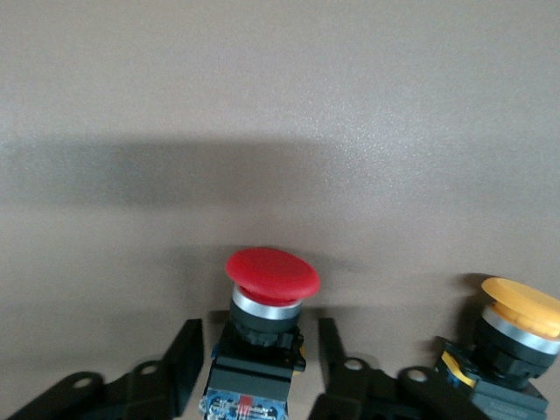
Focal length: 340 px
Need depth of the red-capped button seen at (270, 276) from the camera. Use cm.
~12.8 centimeters
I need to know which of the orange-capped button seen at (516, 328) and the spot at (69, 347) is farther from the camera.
the spot at (69, 347)
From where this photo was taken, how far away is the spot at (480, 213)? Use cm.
~15.0 centimeters
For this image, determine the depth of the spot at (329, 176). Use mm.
~146 millimeters
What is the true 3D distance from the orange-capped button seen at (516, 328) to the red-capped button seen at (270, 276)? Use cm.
~9.9 centimeters
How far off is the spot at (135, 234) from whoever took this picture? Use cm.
~14.9 centimeters
